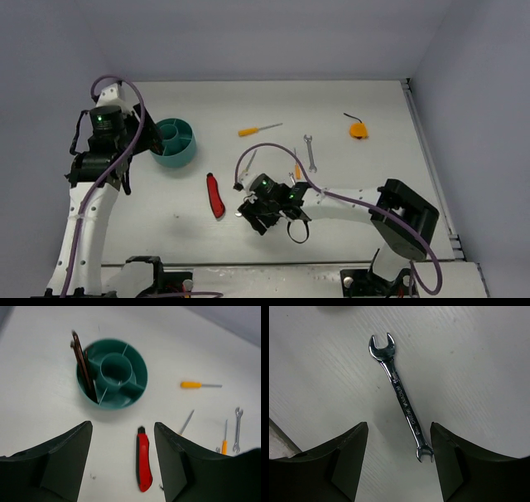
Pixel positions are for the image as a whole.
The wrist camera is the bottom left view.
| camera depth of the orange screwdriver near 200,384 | 47.8 centimetres |
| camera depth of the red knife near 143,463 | 39.4 centimetres |
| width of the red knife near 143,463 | 3.2 centimetres |
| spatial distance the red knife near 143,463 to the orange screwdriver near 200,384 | 28.5 centimetres |
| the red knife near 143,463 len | 15.7 centimetres |
